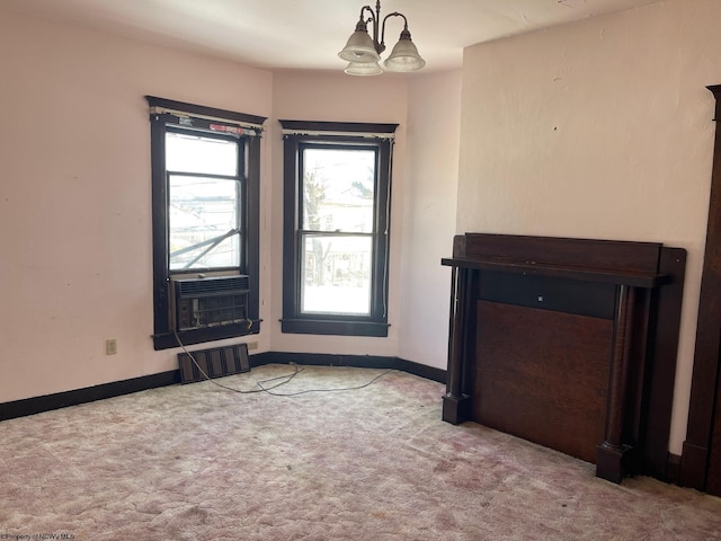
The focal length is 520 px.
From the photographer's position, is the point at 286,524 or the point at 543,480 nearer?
the point at 286,524

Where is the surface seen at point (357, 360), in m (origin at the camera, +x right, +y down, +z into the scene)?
(-0.03, 0.80, 4.70)

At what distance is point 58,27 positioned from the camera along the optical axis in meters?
3.40

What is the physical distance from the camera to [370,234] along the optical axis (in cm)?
462

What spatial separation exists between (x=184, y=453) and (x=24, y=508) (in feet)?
2.59

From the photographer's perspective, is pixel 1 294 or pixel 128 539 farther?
pixel 1 294

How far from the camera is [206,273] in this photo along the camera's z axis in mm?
4344

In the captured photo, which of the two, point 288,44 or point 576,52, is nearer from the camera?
point 576,52

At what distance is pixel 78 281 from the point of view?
11.8ft

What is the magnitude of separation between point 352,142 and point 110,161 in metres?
1.90

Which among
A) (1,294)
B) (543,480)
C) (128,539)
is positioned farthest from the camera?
(1,294)

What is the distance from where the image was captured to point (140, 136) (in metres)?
3.82

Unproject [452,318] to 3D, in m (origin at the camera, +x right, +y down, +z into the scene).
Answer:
(0.62, 0.32, 3.55)

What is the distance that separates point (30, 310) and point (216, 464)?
168cm

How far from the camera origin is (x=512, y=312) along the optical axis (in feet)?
10.8

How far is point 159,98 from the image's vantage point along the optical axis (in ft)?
12.7

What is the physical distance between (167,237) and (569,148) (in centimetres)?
291

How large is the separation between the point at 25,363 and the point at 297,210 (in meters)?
2.33

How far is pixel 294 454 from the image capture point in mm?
2961

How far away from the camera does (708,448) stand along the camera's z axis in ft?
8.77

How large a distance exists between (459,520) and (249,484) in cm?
104

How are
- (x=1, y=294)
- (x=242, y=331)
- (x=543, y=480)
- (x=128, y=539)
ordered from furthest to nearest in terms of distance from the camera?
(x=242, y=331) → (x=1, y=294) → (x=543, y=480) → (x=128, y=539)

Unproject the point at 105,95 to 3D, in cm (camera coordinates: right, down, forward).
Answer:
(-177, -122, 364)
